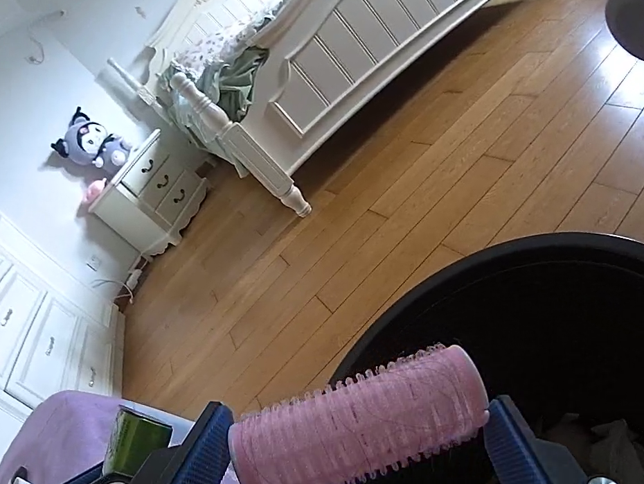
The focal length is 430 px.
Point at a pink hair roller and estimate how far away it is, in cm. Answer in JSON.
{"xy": [309, 446], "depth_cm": 10.7}
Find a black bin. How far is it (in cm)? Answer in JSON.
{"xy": [597, 327], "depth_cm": 26.3}
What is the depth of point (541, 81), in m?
1.164
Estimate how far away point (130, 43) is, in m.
2.532
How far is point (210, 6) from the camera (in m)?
2.632
